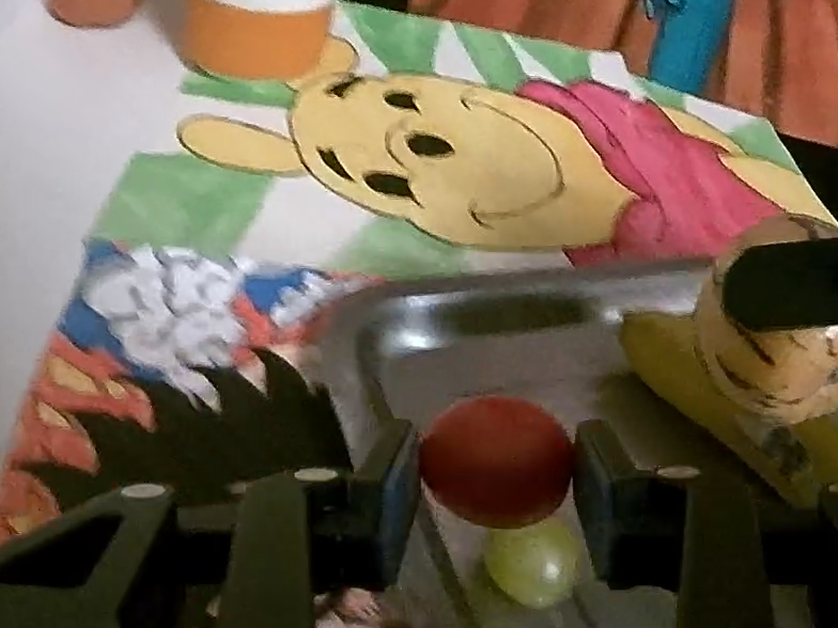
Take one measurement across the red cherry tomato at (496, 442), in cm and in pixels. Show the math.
Real span ≈ 2.7 cm
Edge pixels: (496, 395), (496, 528)
Span in pixels = 528 - 395 = 133 px
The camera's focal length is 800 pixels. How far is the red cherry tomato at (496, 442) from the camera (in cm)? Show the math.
Distance = focal length * real span / span in pixels = 800 * 2.7 / 133 = 16.2 cm
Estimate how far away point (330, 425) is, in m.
0.240
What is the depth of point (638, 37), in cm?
74.0
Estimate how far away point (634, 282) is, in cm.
31.5
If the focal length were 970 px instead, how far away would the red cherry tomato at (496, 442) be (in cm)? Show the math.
Distance = focal length * real span / span in pixels = 970 * 2.7 / 133 = 19.7 cm
